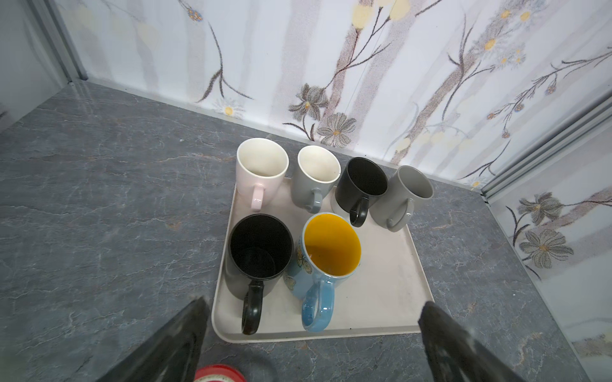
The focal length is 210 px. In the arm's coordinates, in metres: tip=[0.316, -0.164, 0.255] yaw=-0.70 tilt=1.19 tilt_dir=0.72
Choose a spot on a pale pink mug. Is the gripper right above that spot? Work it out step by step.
Pale pink mug: at (262, 159)
Spot straight below the gripper: (243, 353)
Gap right in the image ≈ -0.026 m (as if seen from straight overhead; perspective puts the point's pixel right of the landing spot)
Gap up in the image ≈ 0.251 m
Image right, in the arm's axes = (cos(yaw), sin(yaw)) = (cos(-0.70), sin(-0.70)) = (0.765, -0.644)
Image up, in the arm's axes = (-sin(yaw), cos(yaw)) = (0.644, 0.765)
Move = gap right × image right + gap up × image up = -0.026 × (0.765, -0.644) + 0.251 × (0.644, 0.765) = (0.142, 0.209) m
Target = tip + move = (0.316, -0.164) + (0.142, 0.209) = (0.458, 0.045) m
Distance to move = √(0.142² + 0.209²) = 0.253 m
Lined up (within 0.02 m)? 0.253 ≥ 0.02, so no
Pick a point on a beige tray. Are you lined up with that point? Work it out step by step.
Beige tray: at (381, 299)
Spot straight below the gripper: (243, 353)
Gap right in the image ≈ 0.216 m
Gap up in the image ≈ 0.076 m
Image right, in the arm's axes = (cos(yaw), sin(yaw)) = (cos(-0.70), sin(-0.70)) = (0.765, -0.644)
Image up, in the arm's axes = (-sin(yaw), cos(yaw)) = (0.644, 0.765)
Move = gap right × image right + gap up × image up = 0.216 × (0.765, -0.644) + 0.076 × (0.644, 0.765) = (0.214, -0.081) m
Target = tip + move = (0.316, -0.164) + (0.214, -0.081) = (0.530, -0.245) m
Distance to move = √(0.214² + (-0.081)²) = 0.229 m
Lined up (within 0.02 m)? 0.229 ≥ 0.02, so no
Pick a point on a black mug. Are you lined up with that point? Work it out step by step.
Black mug: at (260, 248)
Spot straight below the gripper: (243, 353)
Gap right in the image ≈ -0.001 m
Gap up in the image ≈ 0.125 m
Image right, in the arm's axes = (cos(yaw), sin(yaw)) = (cos(-0.70), sin(-0.70)) = (0.765, -0.644)
Image up, in the arm's axes = (-sin(yaw), cos(yaw)) = (0.644, 0.765)
Move = gap right × image right + gap up × image up = -0.001 × (0.765, -0.644) + 0.125 × (0.644, 0.765) = (0.080, 0.096) m
Target = tip + move = (0.316, -0.164) + (0.080, 0.096) = (0.396, -0.068) m
Distance to move = √(0.080² + 0.096²) = 0.125 m
Lined up (within 0.02 m)? 0.125 ≥ 0.02, so no
